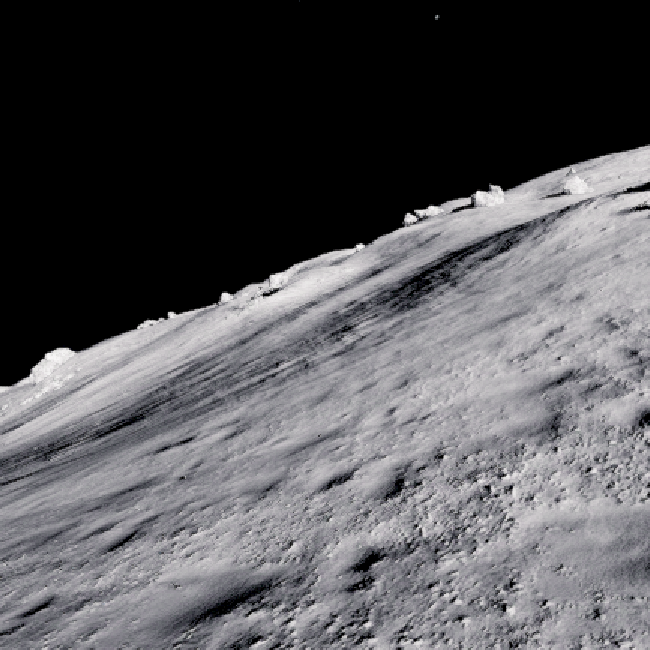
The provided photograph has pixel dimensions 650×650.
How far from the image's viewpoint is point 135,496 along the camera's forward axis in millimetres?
9402

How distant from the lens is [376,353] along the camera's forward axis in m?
13.9

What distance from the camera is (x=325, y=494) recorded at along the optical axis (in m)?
6.83

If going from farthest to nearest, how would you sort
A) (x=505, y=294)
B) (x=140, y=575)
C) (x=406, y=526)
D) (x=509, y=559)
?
(x=505, y=294) → (x=140, y=575) → (x=406, y=526) → (x=509, y=559)

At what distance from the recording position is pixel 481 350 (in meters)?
10.5

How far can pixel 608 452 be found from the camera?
5687 mm

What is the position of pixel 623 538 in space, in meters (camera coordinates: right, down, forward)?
(2.55, 1.80, 4.38)

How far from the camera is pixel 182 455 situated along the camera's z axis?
11140 mm

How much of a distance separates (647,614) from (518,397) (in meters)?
4.61

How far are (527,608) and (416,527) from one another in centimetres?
165

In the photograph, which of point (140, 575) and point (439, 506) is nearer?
point (439, 506)

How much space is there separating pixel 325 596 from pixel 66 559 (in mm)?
4723

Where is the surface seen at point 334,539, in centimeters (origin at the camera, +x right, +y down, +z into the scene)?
(9, 239, 570)

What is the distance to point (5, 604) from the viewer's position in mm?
6512

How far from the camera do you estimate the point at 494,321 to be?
12200 mm

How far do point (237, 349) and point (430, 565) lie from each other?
27.4m

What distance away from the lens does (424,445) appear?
7357 mm

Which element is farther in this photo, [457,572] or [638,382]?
[638,382]

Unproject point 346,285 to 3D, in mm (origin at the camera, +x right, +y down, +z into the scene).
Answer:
(1862, -3659, 43382)

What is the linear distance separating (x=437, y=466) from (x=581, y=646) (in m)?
3.19

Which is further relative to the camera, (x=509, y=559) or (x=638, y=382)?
(x=638, y=382)

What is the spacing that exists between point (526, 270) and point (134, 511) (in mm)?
13562

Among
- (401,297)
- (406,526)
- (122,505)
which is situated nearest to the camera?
(406,526)
